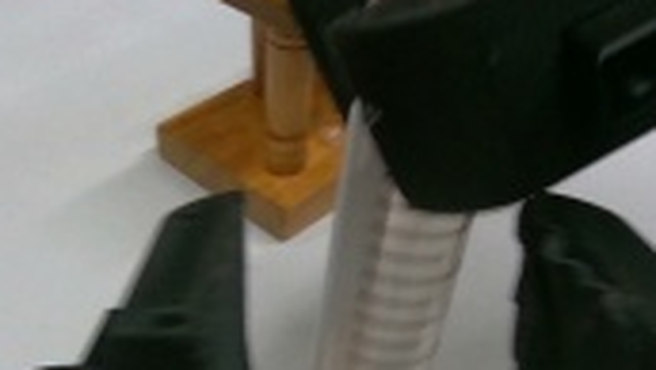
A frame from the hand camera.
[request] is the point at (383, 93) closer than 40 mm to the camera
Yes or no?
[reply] no
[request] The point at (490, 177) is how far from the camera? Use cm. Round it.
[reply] 8 cm
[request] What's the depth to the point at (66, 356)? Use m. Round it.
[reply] 0.24 m
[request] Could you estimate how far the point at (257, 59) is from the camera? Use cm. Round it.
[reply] 31 cm
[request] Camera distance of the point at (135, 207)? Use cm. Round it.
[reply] 29 cm
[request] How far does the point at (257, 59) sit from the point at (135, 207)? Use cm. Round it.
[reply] 7 cm
